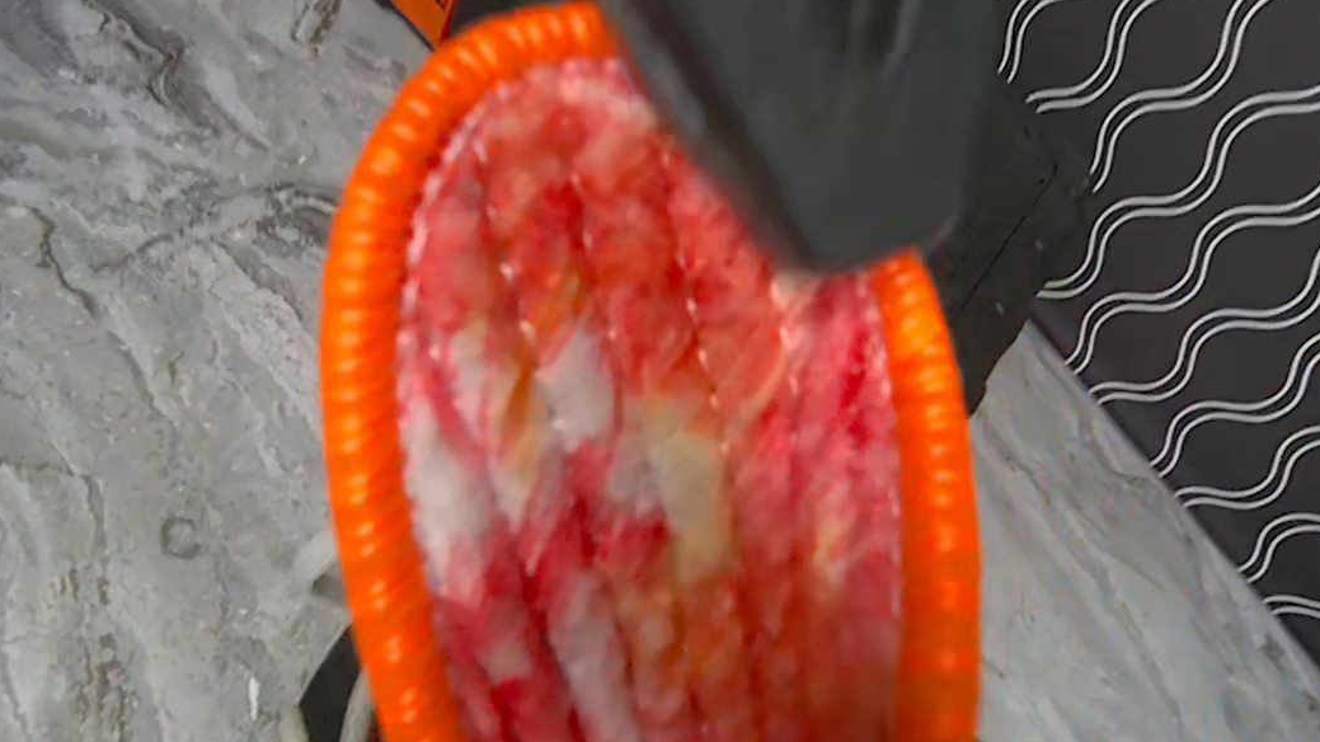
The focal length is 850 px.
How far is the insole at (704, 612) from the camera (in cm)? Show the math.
True span ≈ 4.7 cm
Edges: (437, 634), (901, 596)
Span in the image = sqrt((901 - 437)^2 + (634 - 596)^2) = 466 px
Distance = focal length * true span / span in the image = 850 * 4.7 / 466 = 8.6 cm
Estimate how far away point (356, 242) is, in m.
0.090
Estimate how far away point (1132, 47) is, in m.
0.483
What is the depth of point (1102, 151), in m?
0.517
